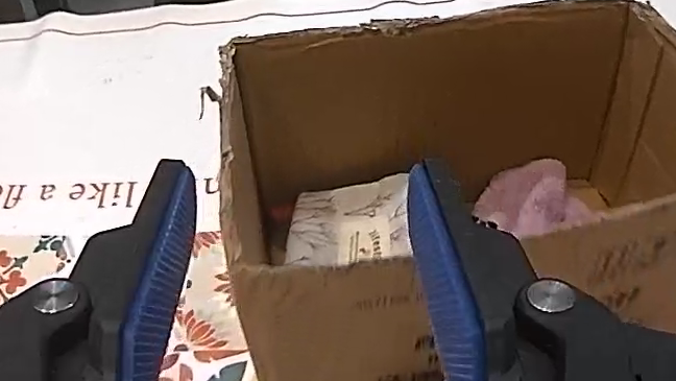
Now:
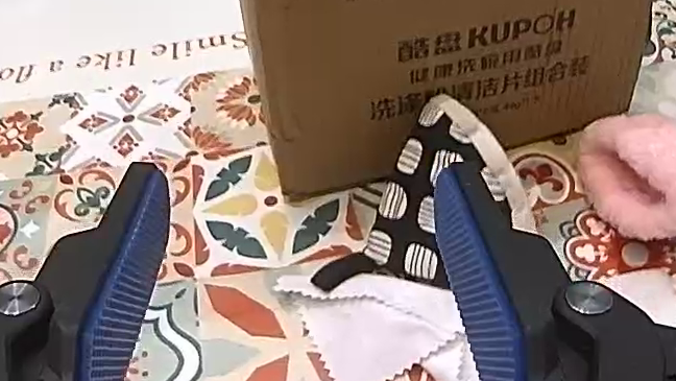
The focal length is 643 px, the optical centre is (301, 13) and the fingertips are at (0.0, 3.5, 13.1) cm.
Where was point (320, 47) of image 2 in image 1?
[321, 340]
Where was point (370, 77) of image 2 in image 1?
[378, 360]
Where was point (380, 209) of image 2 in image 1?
out of view
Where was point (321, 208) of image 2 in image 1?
out of view
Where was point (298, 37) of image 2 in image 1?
[291, 336]
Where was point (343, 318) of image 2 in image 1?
out of view
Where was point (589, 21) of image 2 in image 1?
[657, 289]
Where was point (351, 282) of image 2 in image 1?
out of view
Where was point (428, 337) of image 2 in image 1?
out of view
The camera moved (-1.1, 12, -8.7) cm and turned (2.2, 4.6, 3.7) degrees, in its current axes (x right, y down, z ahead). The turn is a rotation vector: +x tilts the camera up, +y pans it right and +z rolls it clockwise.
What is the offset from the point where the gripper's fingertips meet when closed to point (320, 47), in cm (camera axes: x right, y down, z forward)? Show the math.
In image 1: (321, 340)
Lens distortion: too large to triangulate
Depth ≈ 30.7 cm
Right of the camera = (x − centre x) × depth ÷ focal length = (320 − 301) × 30.7 ÷ 643 = 0.9 cm
Down from the camera = (y − centre y) × depth ÷ focal length = (47 − 13) × 30.7 ÷ 643 = 1.6 cm
From the fingertips = (right, down, depth) − fingertips = (0.9, 1.6, 30.7) − (0.0, 3.5, 13.1) = (0.9, -1.9, 17.6) cm
Would closing now pinch that exact spot? no
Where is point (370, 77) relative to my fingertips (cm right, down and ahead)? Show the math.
In image 1: (378, 360)
Lens distortion: too large to triangulate
Depth ≈ 32.1 cm
Right of the camera = (x − centre x) × depth ÷ focal length = (370 − 301) × 32.1 ÷ 643 = 3.4 cm
Down from the camera = (y − centre y) × depth ÷ focal length = (77 − 13) × 32.1 ÷ 643 = 3.2 cm
From the fingertips = (right, down, depth) − fingertips = (3.4, 3.2, 32.1) − (0.0, 3.5, 13.1) = (3.4, -0.3, 19.0) cm
Would closing now pinch that exact spot? no
